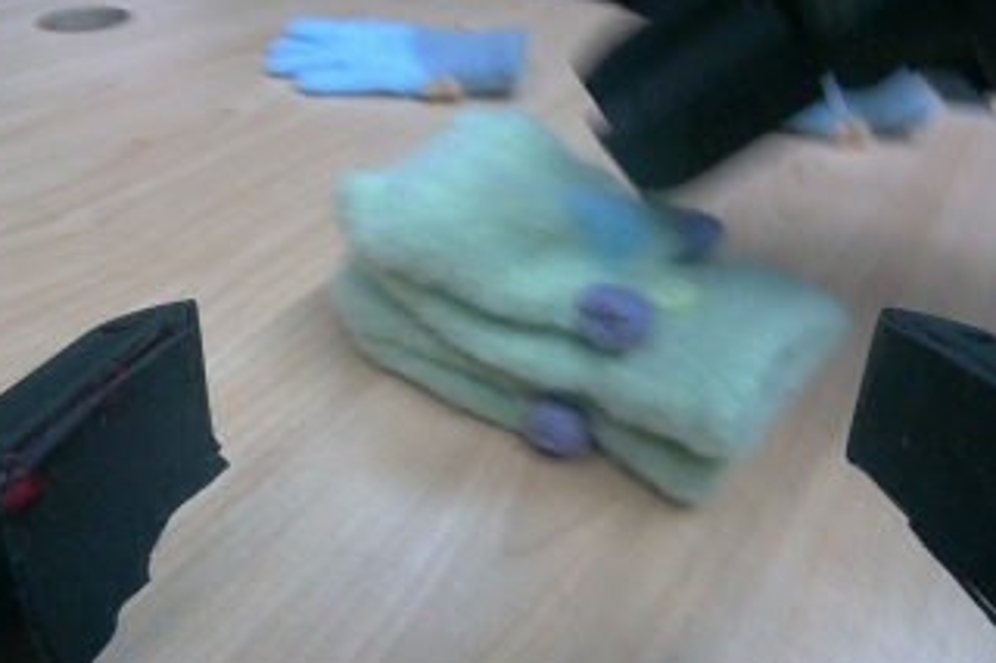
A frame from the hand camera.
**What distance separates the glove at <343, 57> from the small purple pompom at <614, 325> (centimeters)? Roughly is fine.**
25

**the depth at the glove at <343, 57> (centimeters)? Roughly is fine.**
33

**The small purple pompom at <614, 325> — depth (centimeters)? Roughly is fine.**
14

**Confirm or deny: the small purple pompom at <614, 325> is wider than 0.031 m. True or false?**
false

